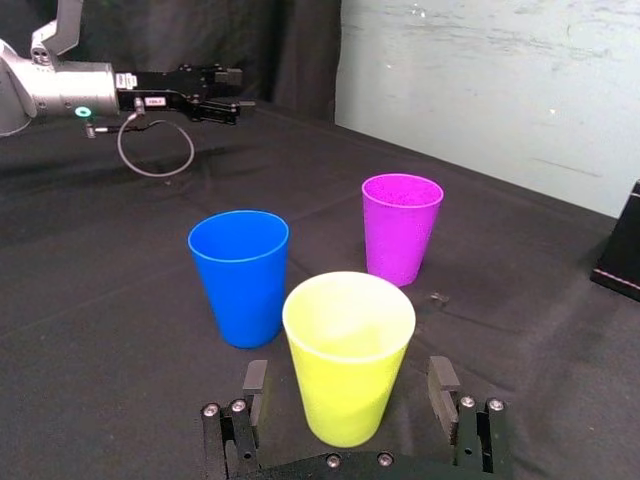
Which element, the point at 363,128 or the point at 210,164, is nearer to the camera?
the point at 210,164

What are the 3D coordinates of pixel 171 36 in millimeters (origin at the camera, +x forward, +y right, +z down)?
(804, -314, -433)

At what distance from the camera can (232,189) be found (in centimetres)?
50.1

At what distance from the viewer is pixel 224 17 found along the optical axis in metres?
0.83

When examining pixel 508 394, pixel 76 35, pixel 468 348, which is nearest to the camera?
pixel 508 394

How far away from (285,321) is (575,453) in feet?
0.58

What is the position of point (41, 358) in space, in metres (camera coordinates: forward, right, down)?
(0.267, -0.194, 0.077)

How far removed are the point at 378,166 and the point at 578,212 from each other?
25.9 cm

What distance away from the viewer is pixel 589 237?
1.341 ft

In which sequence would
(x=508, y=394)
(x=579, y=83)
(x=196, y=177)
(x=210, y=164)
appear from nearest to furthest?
(x=508, y=394) < (x=196, y=177) < (x=210, y=164) < (x=579, y=83)

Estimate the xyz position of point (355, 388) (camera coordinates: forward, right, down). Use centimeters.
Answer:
(17.6, 1.4, 6.4)

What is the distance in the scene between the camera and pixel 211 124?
740mm

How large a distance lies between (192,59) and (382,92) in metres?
0.45

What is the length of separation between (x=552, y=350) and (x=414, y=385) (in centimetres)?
10.9

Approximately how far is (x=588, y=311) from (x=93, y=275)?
1.374 ft

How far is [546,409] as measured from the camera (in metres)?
0.24

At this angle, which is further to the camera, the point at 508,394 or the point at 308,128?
the point at 308,128

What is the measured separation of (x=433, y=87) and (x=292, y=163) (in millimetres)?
459

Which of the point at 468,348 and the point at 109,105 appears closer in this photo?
the point at 468,348

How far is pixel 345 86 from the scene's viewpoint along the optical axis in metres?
1.07

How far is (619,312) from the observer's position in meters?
0.31

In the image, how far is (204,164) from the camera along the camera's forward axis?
57.3 centimetres

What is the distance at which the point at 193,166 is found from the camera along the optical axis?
565mm
